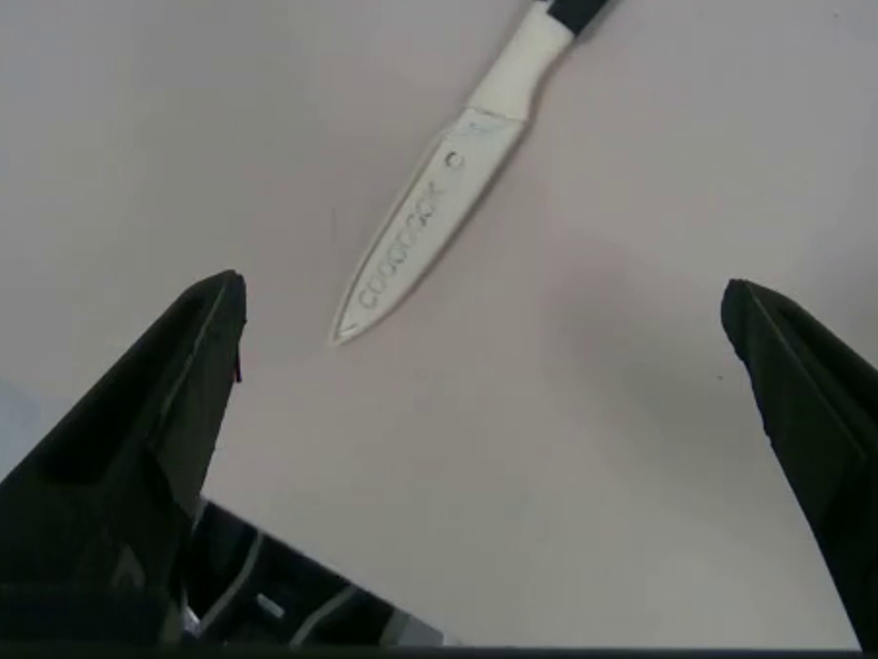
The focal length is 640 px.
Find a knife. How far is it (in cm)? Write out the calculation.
Location: (454, 177)
Opposite edges: (449, 127), (505, 166)
Size in pixels = sqrt((505 - 449)**2 + (166 - 127)**2) = 68 px
Real size ~ 3.0 cm
Distance = focal length * real size / size in pixels = 640 * 3.0 / 68 = 28.2 cm
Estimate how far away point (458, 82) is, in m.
0.28
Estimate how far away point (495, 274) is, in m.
0.27
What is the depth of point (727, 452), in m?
0.25
